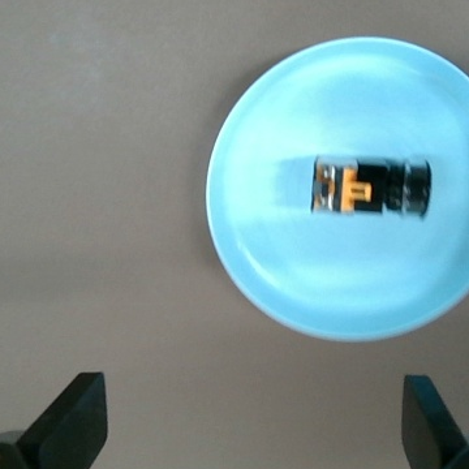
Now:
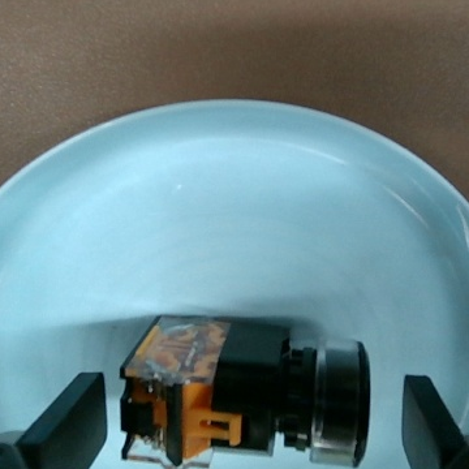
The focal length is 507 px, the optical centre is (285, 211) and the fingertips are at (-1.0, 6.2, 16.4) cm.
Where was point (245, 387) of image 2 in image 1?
[372, 174]
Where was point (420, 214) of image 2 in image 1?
[456, 101]
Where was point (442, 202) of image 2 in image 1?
[468, 94]
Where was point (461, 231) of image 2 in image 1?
out of view
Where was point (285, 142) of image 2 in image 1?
[387, 62]
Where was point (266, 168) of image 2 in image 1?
[376, 76]
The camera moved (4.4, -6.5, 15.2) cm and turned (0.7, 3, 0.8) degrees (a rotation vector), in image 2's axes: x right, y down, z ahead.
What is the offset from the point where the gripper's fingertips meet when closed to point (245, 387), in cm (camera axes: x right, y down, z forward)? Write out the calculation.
In image 1: (372, 174)
Lens distortion: small
Without the rotation = (372, 174) rotated by (-0.7, -3, -0.8) degrees = (344, 179)
Disparity in y = 179 - 387 = -208 px
Pixels from centre = 179 - 211 = -32 px
Depth = (focal length * move down - pixels from centre * move ahead) / disparity = (507 * (-6.5) - (-32) * 15.2) / (-208) = (-3295.5 - (-486.4)) / (-208) = -2809.1 / (-208) = 13.5 cm
Right of the camera = (x - centre x) * depth / focal length = (245 - 285) * 13.5 / 507 = -1.1 cm
Down from the camera = (y - centre y) * depth / focal length = (387 - 211) * 13.5 / 507 = 4.7 cm
From the fingertips = (right, down, depth) - fingertips = (-1.1, 4.7, 13.5) - (-1.0, 6.2, 16.4) = (-0.1, -1.5, -2.9) cm
Would closing now pinch that exact spot? maybe
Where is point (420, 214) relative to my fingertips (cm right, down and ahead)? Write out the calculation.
In image 1: (456, 101)
Lens distortion: small
Without the rotation = (456, 101) rotated by (-0.7, -3, -0.8) degrees = (425, 107)
Disparity in y = 107 - 214 = -107 px
Pixels from centre = 107 - 211 = -104 px
Depth = (focal length * move down - pixels from centre * move ahead) / disparity = (507 * (-6.5) - (-104) * 15.2) / (-107) = (-3295.5 - (-1580.8)) / (-107) = -1714.7 / (-107) = 16.0 cm
Right of the camera = (x - centre x) * depth / focal length = (420 - 285) * 16.0 / 507 = 4.3 cm
Down from the camera = (y - centre y) * depth / focal length = (214 - 211) * 16.0 / 507 = 0.1 cm
From the fingertips = (right, down, depth) - fingertips = (4.3, 0.1, 16.0) - (-1.0, 6.2, 16.4) = (5.3, -6.1, -0.4) cm
Would closing now pinch that exact spot? no
